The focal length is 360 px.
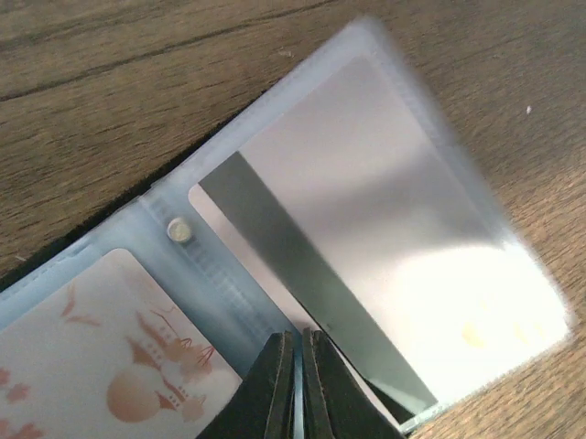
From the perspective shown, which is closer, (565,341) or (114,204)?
(114,204)

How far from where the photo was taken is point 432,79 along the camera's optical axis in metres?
0.114

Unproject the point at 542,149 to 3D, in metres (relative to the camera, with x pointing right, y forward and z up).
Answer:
(0.086, 0.124, 0.026)

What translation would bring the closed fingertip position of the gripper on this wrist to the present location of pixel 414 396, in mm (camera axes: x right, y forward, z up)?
(31, 1, -12)

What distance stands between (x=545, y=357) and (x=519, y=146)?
73 mm

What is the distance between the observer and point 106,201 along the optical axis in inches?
3.54

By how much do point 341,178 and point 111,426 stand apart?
8.0 centimetres

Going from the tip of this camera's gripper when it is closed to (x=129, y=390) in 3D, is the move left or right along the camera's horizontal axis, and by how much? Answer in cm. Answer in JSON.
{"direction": "left", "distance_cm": 3.9}

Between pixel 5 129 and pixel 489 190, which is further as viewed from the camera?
pixel 489 190

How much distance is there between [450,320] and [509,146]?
0.214 feet

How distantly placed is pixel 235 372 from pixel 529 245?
104mm

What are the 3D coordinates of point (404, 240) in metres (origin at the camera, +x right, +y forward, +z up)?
(0.028, 0.094, -0.005)

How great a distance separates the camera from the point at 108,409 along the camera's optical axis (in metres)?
0.080

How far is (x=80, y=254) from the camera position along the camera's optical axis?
0.080 m

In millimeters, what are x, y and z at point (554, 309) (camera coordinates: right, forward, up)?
(90, 123, -30)

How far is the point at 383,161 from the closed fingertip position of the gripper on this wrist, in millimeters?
56

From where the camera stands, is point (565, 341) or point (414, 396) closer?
point (414, 396)

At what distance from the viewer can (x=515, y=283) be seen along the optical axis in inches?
4.02

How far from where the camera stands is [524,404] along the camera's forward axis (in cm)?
11.9

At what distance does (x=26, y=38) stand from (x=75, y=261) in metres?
0.056

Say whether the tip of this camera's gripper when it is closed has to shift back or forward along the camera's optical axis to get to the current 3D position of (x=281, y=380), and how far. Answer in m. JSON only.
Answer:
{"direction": "back", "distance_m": 0.027}

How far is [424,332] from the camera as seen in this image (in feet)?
0.308

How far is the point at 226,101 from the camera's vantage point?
0.322ft

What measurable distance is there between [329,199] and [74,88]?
7.0cm

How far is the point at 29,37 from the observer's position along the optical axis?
0.087 meters
